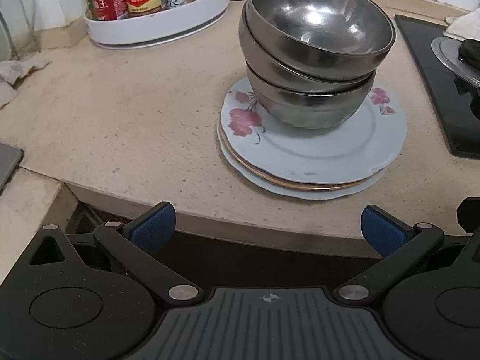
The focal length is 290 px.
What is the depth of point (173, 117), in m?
0.32
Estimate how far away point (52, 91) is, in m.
0.37
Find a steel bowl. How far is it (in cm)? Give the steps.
Pixel: (293, 108)
Opposite edges: (257, 96), (362, 101)
Size in pixels = sqrt((362 - 257)**2 + (101 - 96)**2) = 105 px
True size ~ 9.0 cm
Depth = focal length * true size / size in pixels = 290 * 9.0 / 105 = 24.9 cm
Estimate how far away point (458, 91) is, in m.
0.36
